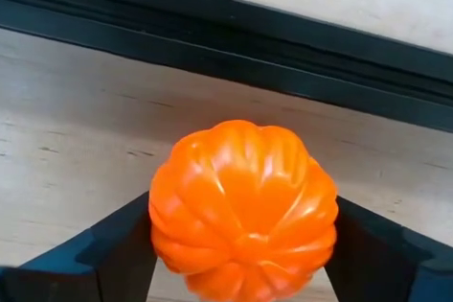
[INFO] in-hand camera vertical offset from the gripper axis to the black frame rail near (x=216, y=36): up: 5.5 cm
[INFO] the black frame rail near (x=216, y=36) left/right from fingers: left: 0.8 cm
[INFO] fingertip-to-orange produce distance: 3.6 cm
